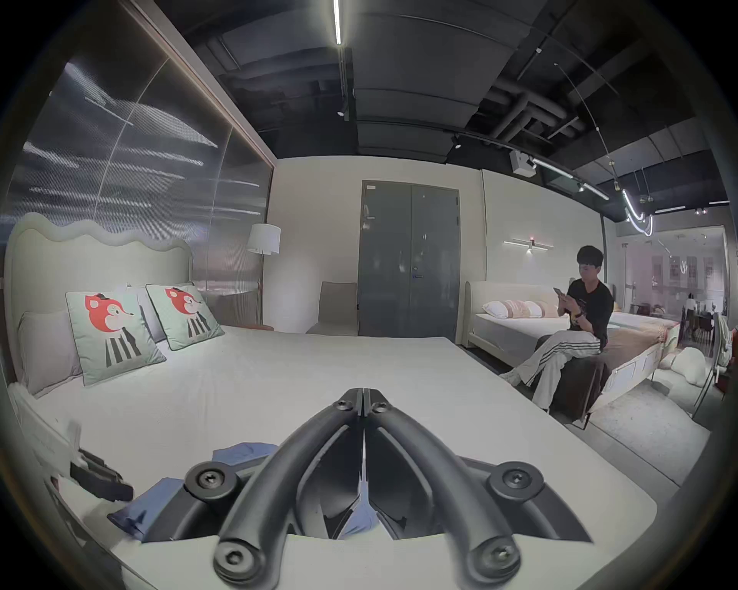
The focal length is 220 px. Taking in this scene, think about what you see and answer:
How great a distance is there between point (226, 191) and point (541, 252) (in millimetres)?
4662

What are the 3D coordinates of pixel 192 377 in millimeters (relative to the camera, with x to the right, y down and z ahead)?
(-630, 292, 579)

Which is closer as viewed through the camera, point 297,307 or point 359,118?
point 359,118

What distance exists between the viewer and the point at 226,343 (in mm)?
1016

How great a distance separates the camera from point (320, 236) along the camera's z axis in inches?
113.78

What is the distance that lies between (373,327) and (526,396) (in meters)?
2.14

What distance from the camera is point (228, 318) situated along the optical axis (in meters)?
2.08

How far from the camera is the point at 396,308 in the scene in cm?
299.5

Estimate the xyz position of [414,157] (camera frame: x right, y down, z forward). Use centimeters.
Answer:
(69.4, -208.8, 282.0)

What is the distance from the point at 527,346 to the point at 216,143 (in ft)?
11.56

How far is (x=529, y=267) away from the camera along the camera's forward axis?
2963 mm

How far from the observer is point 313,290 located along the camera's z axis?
2911 millimetres

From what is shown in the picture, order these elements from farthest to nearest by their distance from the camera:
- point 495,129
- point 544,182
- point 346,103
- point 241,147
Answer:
point 544,182, point 495,129, point 241,147, point 346,103

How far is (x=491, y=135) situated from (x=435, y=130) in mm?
1447

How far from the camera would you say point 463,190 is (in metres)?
2.91

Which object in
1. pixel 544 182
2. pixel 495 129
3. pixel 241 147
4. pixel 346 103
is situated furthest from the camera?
pixel 544 182

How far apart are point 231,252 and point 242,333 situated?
1326 millimetres

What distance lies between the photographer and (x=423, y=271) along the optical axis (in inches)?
117.12

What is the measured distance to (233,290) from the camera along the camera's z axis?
2178mm

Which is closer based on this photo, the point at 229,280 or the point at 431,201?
the point at 229,280

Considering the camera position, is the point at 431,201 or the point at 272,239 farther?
the point at 431,201

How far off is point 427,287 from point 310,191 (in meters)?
2.17

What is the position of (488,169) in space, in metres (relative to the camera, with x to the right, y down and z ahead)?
(1.999, -2.128, 2.900)
